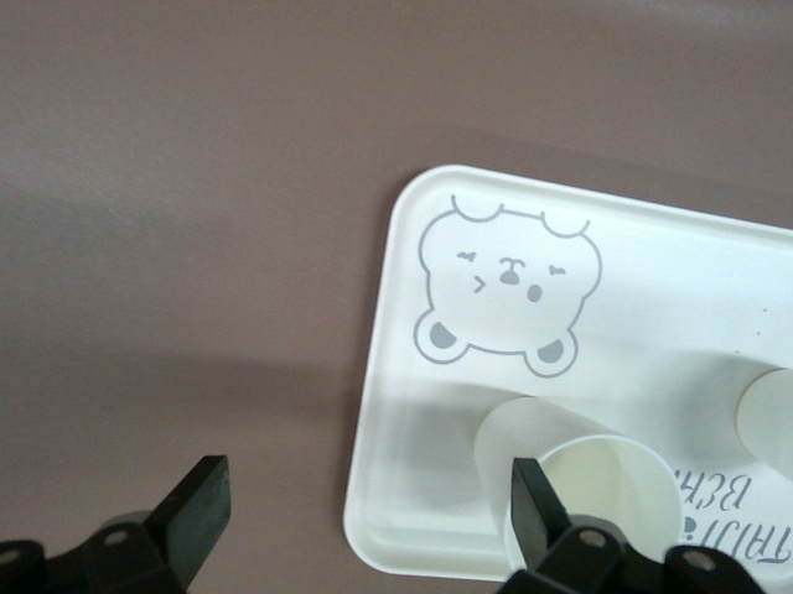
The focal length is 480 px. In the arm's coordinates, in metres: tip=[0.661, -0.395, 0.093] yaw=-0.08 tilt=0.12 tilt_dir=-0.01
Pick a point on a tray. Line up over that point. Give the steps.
Tray: pixel (632, 312)
Going straight down, the gripper lands at: (361, 407)
Error right in the picture: about 0.155 m
Error up in the picture: about 0.046 m
Picture right, in the arm's axes = (cos(yaw), sin(yaw)) = (cos(-0.08), sin(-0.08)) = (0.997, -0.080)
Picture up, in the arm's axes = (-sin(yaw), cos(yaw)) = (0.080, 0.997)
Move = error right * picture right + error up * picture up = 0.155 * (0.997, -0.080) + 0.046 * (0.080, 0.997) = (0.158, 0.033) m
Goal = tip + move = (0.661, -0.395) + (0.158, 0.033) = (0.819, -0.362) m
Length of the move = sqrt(0.158^2 + 0.033^2) = 0.161 m
Lined up before the move (within 0.02 m)? 0.161 >= 0.02, so no
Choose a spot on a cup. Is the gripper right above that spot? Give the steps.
Cup: pixel (607, 477)
Going straight down, the gripper lands at: (361, 407)
Error right in the picture: about 0.125 m
Error up in the picture: about -0.037 m
Picture right, in the arm's axes = (cos(yaw), sin(yaw)) = (cos(-0.08), sin(-0.08)) = (0.997, -0.080)
Picture up, in the arm's axes = (-sin(yaw), cos(yaw)) = (0.080, 0.997)
Move = error right * picture right + error up * picture up = 0.125 * (0.997, -0.080) + (-0.037) * (0.080, 0.997) = (0.122, -0.047) m
Goal = tip + move = (0.661, -0.395) + (0.122, -0.047) = (0.783, -0.442) m
Length of the move = sqrt(0.122^2 + (-0.047)^2) = 0.131 m
Lined up (within 0.02 m)? 0.131 >= 0.02, so no
